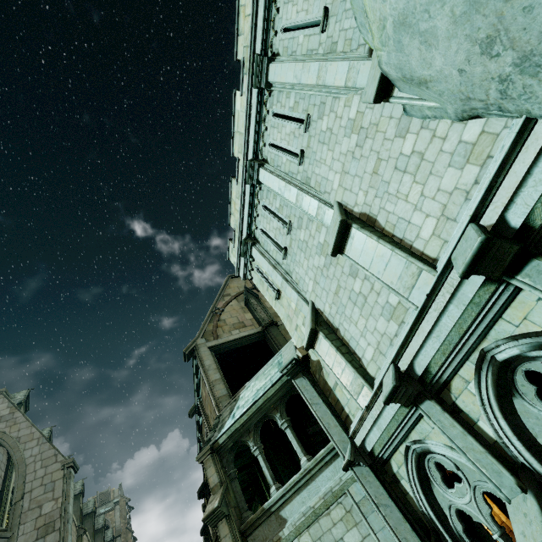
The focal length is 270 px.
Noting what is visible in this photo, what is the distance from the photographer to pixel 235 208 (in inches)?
525

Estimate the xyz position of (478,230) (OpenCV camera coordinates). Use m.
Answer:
(2.85, -0.55, 3.73)

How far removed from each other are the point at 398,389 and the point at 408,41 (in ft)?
18.6

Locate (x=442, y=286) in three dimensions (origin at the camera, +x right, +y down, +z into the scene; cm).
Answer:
(290, 26, 458)

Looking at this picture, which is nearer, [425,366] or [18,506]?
[425,366]

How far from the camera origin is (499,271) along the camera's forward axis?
3.74 m

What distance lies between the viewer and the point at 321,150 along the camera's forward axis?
755 centimetres

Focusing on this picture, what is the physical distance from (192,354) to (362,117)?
13.7m

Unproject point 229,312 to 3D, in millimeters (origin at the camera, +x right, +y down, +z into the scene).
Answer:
(-2741, 2741, 17719)

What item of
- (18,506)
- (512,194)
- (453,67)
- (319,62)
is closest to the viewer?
(453,67)

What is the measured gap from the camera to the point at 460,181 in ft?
14.3

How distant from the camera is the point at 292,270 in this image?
10.0 m

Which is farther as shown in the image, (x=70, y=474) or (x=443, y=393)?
(x=70, y=474)

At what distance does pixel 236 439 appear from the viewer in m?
9.94

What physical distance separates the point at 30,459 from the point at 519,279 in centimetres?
2077

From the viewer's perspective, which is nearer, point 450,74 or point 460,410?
point 450,74

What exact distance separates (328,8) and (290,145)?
10.8 feet

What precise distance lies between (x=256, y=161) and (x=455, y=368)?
9.10m

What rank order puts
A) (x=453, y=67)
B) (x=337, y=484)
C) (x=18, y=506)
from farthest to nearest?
(x=18, y=506)
(x=337, y=484)
(x=453, y=67)

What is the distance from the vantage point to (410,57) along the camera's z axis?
3705mm

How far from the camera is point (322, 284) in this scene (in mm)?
8344

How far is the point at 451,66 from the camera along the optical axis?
3.41m

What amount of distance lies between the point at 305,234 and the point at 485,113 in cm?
557
